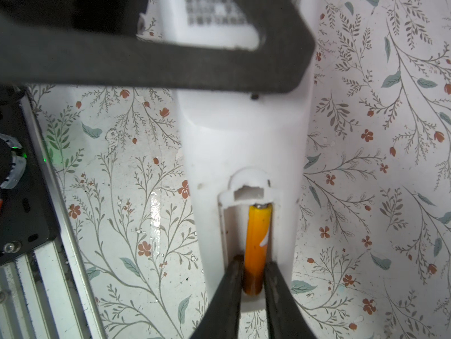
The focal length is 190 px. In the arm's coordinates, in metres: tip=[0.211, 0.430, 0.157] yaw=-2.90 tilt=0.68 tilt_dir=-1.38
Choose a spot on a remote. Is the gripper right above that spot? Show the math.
Remote: pixel (242, 140)
Where the gripper would land: (251, 273)
Gap right in the picture ≈ -0.004 m
Gap up in the picture ≈ 0.050 m
Picture right, in the arm's axes = (cos(yaw), sin(yaw)) = (cos(-2.90), sin(-2.90)) = (-0.971, -0.239)
Picture up, in the arm's axes = (-sin(yaw), cos(yaw)) = (0.239, -0.971)
Move = gap right × picture right + gap up × picture up = -0.004 × (-0.971, -0.239) + 0.050 × (0.239, -0.971) = (0.016, -0.048) m
Goal = tip + move = (0.211, 0.430) + (0.016, -0.048) = (0.227, 0.382) m
Length of the move = √(0.016² + (-0.048)²) = 0.051 m
Lined up (within 0.02 m)? 0.051 ≥ 0.02, so no
